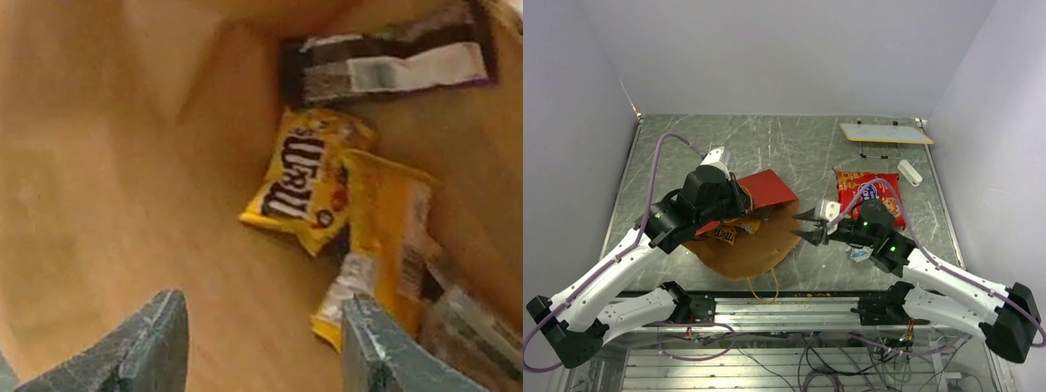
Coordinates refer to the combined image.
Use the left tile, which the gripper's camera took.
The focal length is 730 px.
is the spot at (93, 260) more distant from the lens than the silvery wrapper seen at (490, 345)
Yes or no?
No.
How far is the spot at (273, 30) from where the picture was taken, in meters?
About 0.429 m.
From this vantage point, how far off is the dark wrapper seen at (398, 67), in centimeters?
About 44.2 cm.
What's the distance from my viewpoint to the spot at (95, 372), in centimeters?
About 9.9 cm.
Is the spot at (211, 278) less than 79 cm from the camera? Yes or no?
Yes.
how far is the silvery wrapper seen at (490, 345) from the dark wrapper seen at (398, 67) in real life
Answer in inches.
About 6.8 in.
